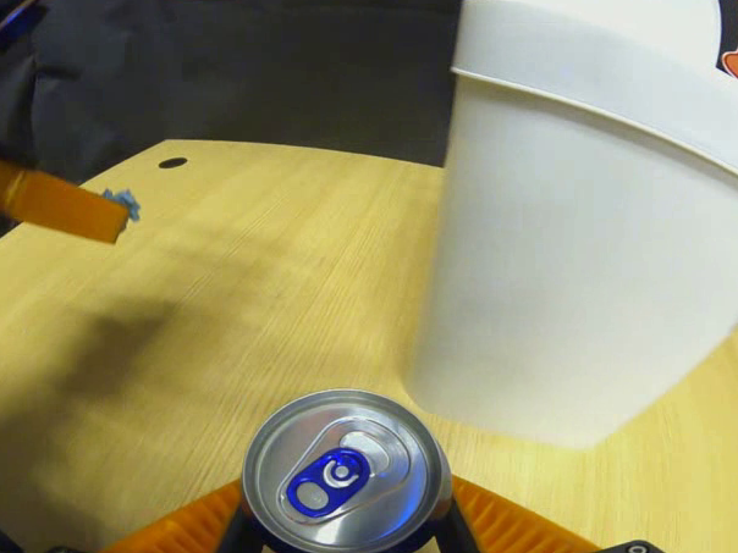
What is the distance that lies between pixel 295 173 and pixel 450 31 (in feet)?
1.051

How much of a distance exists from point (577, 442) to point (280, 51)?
0.685 metres

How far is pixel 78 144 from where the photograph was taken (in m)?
0.626

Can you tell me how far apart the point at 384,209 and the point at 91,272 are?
1.086ft

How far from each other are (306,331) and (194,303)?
0.335 feet

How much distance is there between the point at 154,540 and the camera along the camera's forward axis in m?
0.074

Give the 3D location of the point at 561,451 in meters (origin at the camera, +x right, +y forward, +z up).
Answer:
(0.133, 0.216, -0.128)

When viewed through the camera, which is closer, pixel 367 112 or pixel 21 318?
pixel 21 318

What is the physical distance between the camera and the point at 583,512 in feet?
0.579

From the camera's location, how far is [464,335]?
19.1cm

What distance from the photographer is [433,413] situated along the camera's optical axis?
0.235m

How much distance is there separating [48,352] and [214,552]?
0.278 metres

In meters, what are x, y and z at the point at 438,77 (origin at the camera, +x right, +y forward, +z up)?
(0.101, 0.485, 0.323)

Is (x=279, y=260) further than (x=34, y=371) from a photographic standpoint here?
Yes

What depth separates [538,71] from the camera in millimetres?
110

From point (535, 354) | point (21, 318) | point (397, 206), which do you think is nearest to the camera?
point (535, 354)

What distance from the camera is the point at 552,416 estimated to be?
202mm

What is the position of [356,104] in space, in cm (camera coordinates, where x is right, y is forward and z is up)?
(-1.6, 56.3, 30.9)

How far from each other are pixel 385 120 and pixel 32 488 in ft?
2.134

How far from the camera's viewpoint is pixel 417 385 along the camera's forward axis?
0.769 feet

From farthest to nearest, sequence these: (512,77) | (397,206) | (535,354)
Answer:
(397,206) > (535,354) > (512,77)

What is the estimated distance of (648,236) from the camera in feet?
0.415

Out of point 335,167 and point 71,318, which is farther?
point 335,167
